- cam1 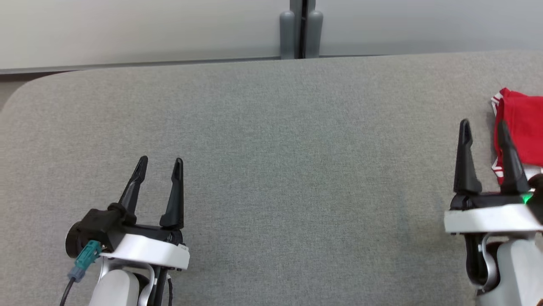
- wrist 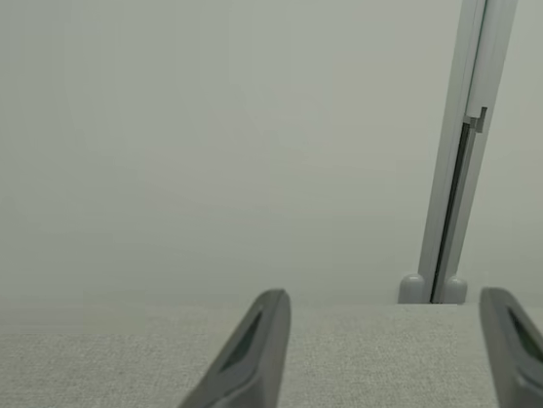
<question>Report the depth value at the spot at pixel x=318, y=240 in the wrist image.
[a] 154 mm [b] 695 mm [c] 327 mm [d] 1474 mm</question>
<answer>b</answer>
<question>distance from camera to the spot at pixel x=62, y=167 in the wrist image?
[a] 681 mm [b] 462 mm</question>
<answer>a</answer>
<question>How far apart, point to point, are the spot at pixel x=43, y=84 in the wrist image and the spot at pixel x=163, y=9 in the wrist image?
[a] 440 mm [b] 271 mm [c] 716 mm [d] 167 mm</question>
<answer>d</answer>
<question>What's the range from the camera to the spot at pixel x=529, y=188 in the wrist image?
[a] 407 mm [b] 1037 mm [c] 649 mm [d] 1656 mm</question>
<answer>c</answer>
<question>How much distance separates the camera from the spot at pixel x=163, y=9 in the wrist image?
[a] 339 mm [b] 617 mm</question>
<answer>b</answer>
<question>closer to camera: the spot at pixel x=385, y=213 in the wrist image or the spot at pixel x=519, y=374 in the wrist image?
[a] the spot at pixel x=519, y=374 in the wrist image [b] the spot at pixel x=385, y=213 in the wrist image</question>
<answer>a</answer>
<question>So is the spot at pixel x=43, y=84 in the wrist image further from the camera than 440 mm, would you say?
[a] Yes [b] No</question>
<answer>a</answer>
